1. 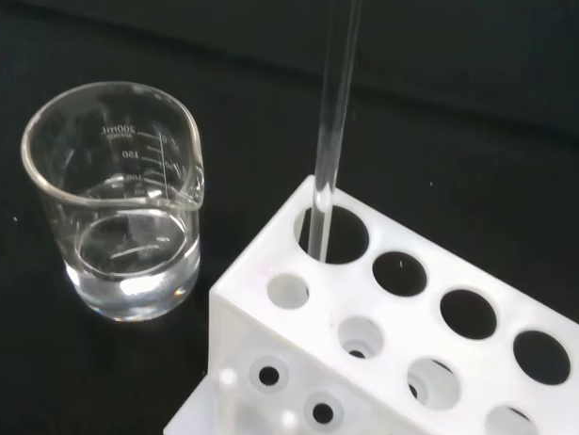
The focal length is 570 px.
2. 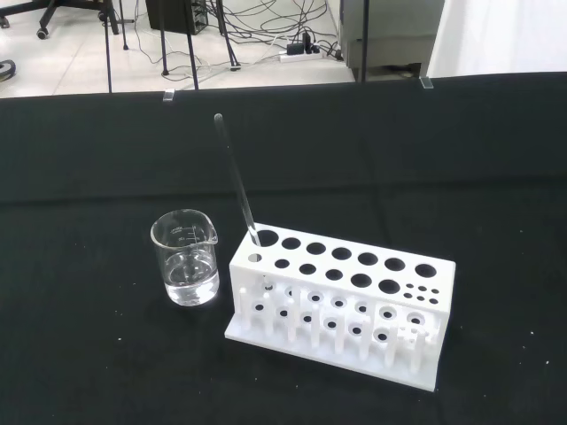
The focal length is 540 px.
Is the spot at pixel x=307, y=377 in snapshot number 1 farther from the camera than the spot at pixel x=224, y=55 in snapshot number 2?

no

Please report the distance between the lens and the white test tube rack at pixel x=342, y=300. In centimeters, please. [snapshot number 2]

56.1 centimeters

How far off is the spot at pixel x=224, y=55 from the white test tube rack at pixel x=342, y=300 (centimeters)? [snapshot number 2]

257.0 centimeters

